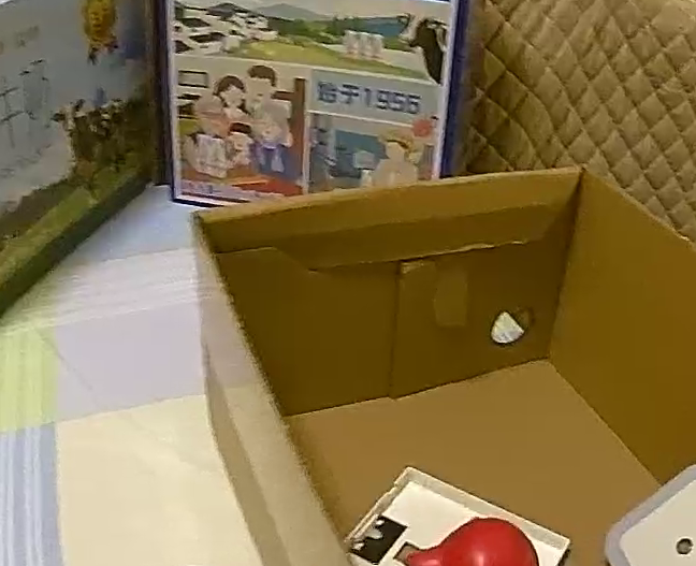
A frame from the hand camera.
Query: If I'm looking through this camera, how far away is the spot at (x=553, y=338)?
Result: Maybe 47.2 cm.
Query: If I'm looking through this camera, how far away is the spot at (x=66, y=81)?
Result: Maybe 52.6 cm.
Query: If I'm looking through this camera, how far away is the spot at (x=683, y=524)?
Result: Maybe 31.2 cm.
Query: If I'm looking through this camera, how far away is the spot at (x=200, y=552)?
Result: Maybe 34.9 cm.
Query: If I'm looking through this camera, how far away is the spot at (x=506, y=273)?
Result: Maybe 43.3 cm.
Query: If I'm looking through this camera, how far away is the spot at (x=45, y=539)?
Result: Maybe 34.7 cm.
